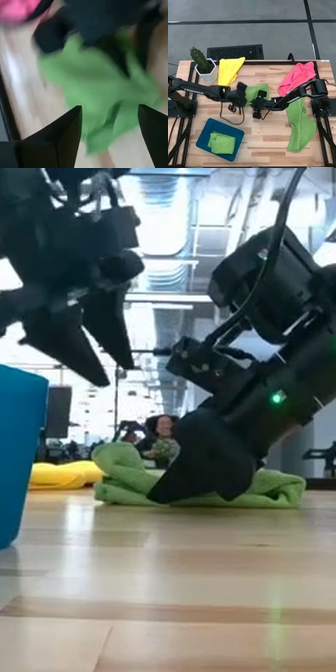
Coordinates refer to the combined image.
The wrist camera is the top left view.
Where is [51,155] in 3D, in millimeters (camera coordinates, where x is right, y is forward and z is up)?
(-12, 54, -25)

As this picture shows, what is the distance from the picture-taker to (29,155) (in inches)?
1.60

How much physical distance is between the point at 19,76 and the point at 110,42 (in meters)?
0.275

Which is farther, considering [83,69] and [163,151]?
[83,69]

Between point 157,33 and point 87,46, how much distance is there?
0.095 meters

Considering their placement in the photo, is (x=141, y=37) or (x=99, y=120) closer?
(x=141, y=37)

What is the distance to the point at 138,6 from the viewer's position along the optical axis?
0.302 feet

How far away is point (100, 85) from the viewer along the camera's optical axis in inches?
9.16

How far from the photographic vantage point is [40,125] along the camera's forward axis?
331 millimetres

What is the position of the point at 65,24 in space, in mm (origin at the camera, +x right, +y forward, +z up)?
(-20, 163, 64)

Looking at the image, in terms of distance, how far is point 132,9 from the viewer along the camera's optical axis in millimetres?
92

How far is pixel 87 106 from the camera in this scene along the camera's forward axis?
248 mm

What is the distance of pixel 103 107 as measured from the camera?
230 mm

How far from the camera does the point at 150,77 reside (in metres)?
0.193

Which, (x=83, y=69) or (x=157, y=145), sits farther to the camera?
(x=83, y=69)

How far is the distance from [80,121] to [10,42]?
0.375 meters

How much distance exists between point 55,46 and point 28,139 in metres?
0.123
